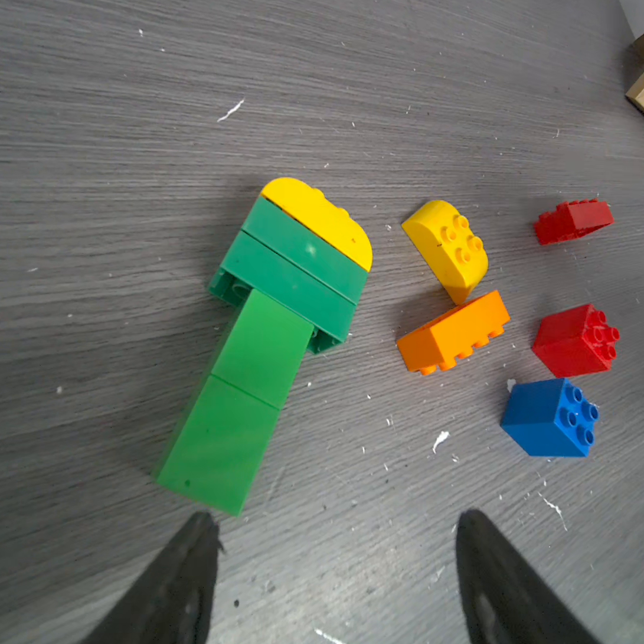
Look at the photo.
[request] How long would the orange brick at x=463, y=329 be if I held it up to a ruler?
[reply] 0.07 m.
[request] How much jaw opening does the orange brick at x=463, y=329 require?
[reply] 0.03 m.
